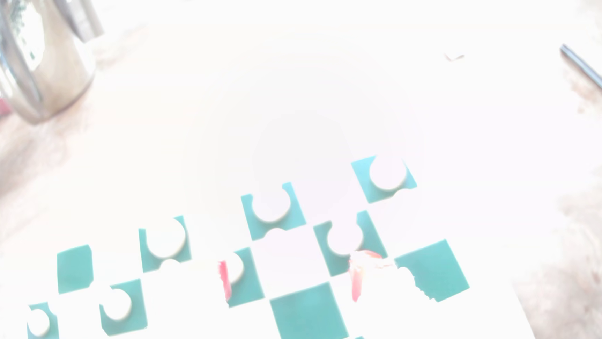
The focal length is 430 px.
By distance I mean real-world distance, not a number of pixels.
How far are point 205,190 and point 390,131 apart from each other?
0.137 metres

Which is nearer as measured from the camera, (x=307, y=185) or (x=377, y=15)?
(x=307, y=185)

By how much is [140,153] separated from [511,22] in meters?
0.380

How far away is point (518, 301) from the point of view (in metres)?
0.213

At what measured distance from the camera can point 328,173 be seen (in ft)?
0.939

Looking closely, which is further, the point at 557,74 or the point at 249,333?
the point at 557,74

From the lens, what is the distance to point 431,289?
0.228 meters

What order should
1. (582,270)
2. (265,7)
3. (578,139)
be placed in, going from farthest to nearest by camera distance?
(265,7) → (578,139) → (582,270)

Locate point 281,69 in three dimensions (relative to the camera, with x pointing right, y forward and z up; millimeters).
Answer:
(-17, 360, 85)

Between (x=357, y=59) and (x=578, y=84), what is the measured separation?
0.709 ft

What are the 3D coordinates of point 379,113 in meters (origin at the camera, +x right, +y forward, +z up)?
(0.058, 0.315, 0.042)

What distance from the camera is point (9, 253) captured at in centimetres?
27.3

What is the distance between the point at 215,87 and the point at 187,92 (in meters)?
0.026

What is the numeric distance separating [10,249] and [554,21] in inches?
23.38

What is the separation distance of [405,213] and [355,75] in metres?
0.134

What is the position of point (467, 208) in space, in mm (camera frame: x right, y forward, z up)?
(106, 257, -24)

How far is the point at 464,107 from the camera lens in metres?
0.310

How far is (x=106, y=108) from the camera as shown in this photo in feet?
1.189

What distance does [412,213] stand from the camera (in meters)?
0.260

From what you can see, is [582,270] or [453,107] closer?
[582,270]

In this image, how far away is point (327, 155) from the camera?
29.6 centimetres

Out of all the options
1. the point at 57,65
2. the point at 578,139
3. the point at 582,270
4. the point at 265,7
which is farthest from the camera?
the point at 265,7

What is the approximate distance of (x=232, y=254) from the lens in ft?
0.830
